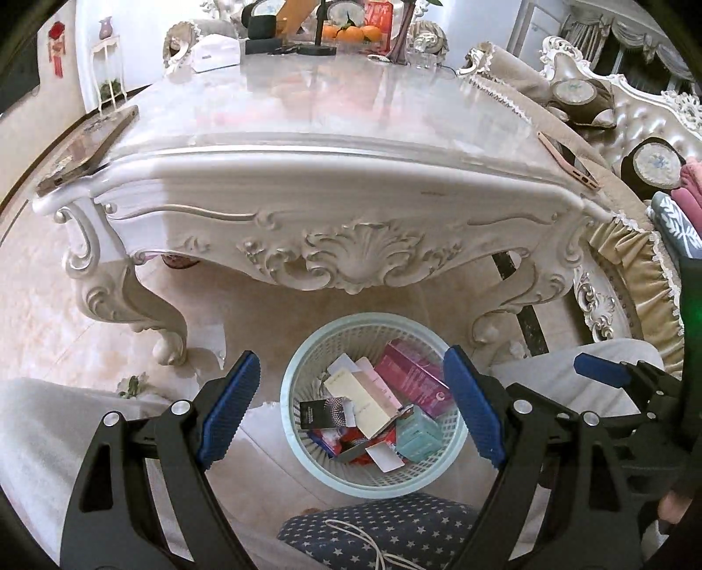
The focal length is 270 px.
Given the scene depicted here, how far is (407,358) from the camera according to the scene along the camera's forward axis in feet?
1.21

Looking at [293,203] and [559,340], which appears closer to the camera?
[293,203]

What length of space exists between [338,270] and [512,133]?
0.30 m

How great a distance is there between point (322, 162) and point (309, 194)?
49 mm

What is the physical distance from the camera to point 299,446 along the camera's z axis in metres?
0.27

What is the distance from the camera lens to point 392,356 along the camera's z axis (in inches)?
14.97

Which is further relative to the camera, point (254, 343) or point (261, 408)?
point (254, 343)

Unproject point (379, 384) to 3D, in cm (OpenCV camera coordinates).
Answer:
(4.4, 15.1, 38.8)

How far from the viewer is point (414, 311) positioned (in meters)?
0.66

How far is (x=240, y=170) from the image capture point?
159mm

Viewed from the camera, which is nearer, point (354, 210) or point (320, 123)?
point (320, 123)

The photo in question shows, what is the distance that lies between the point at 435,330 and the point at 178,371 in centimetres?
61.6

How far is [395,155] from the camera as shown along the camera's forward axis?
0.17m

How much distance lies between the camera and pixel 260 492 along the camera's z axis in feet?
1.28

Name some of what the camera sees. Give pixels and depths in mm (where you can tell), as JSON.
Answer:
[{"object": "navy star-patterned cushion", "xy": [377, 526]}, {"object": "white carved table", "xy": [351, 184], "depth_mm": 191}, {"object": "pink box", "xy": [413, 377], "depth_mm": 362}, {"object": "phone", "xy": [84, 149]}, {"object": "teal box", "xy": [417, 434], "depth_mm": 304}, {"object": "sofa", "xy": [636, 246]}]

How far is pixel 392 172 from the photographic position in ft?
0.57

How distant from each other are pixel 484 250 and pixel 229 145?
1.070ft

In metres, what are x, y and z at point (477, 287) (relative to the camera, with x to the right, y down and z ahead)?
(0.377, 0.008, 0.739)
